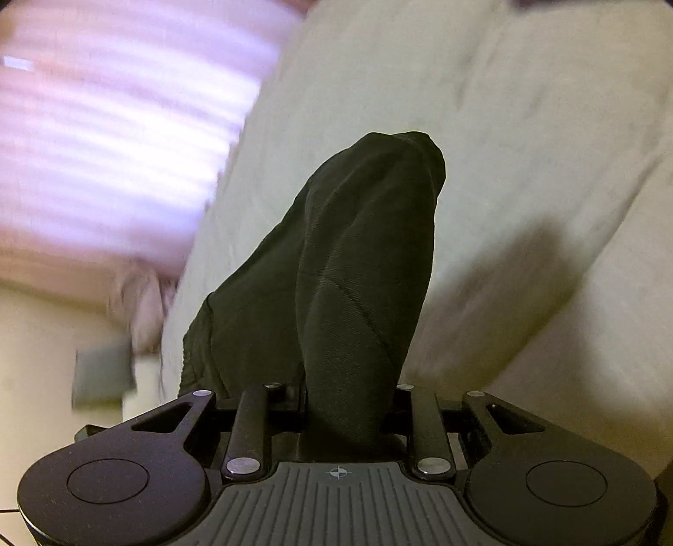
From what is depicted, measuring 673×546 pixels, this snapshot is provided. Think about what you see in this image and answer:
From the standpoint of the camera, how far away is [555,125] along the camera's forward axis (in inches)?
10.60

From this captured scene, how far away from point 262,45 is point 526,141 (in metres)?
1.79

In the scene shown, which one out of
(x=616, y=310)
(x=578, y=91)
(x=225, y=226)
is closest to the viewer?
(x=616, y=310)

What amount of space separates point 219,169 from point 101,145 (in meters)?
0.75

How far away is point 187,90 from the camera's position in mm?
1463

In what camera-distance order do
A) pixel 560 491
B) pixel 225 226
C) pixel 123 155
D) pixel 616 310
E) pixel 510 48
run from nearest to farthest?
pixel 560 491
pixel 616 310
pixel 510 48
pixel 225 226
pixel 123 155

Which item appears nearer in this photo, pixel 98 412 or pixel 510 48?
pixel 510 48

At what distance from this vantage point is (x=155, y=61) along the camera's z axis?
1287mm

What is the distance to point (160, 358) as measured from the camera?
1.57 meters

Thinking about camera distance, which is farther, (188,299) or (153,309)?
(153,309)

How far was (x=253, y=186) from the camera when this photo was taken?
0.96 meters

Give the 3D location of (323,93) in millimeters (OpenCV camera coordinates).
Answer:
(-35, -469, 752)

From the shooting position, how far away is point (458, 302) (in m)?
0.33

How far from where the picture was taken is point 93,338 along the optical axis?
1.69 m

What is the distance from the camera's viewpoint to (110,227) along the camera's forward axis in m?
1.61

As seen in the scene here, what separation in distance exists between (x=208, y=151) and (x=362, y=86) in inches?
54.35

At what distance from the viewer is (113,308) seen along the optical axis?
1.74 metres

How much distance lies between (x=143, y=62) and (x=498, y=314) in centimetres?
196.3

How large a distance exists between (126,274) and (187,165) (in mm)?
774

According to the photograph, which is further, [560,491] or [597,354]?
[597,354]

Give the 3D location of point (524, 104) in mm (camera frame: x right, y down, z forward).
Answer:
(225, -211, 308)

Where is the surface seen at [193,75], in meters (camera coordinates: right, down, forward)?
(-0.790, -1.110, 1.433)

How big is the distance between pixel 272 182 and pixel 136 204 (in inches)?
50.82
